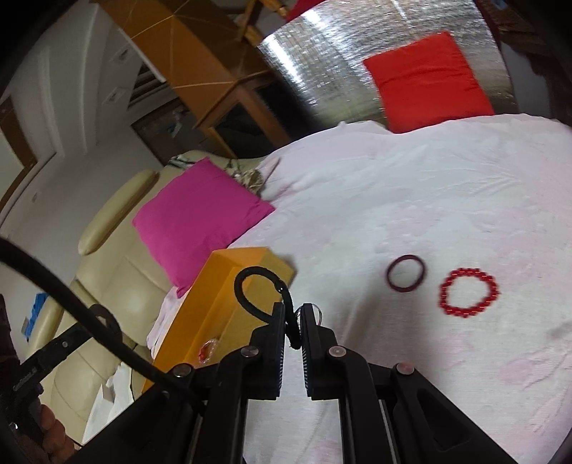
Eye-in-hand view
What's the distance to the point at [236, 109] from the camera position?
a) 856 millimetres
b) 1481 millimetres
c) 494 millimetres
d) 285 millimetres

a) 856 millimetres

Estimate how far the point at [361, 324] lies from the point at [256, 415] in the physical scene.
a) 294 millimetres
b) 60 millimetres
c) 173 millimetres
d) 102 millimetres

c) 173 millimetres

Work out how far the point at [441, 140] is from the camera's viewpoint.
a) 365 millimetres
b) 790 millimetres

a) 365 millimetres

